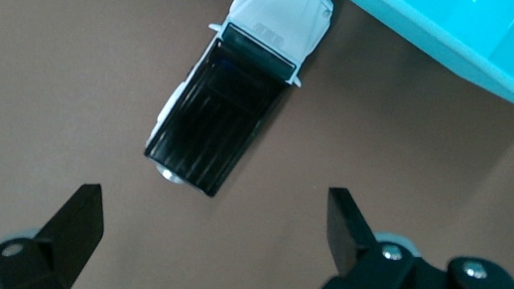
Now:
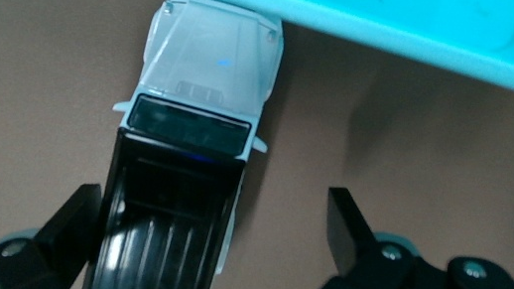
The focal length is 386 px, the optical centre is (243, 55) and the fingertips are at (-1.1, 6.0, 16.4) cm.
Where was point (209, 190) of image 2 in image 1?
[262, 96]
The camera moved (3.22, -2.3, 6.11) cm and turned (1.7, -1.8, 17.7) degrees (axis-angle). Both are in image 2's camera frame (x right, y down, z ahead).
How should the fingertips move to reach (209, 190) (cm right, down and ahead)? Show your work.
In image 1: (262, 96)
Lens distortion: small
Corrected for the turn = (262, 96) rotated by (-1.7, 1.8, -17.7) degrees = (287, 98)
Parallax in y = 98 - 190 = -92 px
Pixels from centre = 98 - 55 = 43 px
Depth = (focal length · move down - pixels from centre · move ahead) / parallax = (386 · (-2.3) - 43 · 6.11) / (-92) = (-887.8 - 262.73) / (-92) = -1150.53 / (-92) = 12.5 cm
Right of the camera = (x - centre x) · depth / focal length = (209 - 243) · 12.5 / 386 = -1.1 cm
Down from the camera = (y - centre y) · depth / focal length = (190 - 55) · 12.5 / 386 = 4.4 cm
Offset = (right, down, depth) - fingertips = (-1.1, 4.4, 12.5) - (-1.1, 6.0, 16.4) = (0.0, -1.6, -3.9) cm
If I closed now, would that point be between the fingertips? no
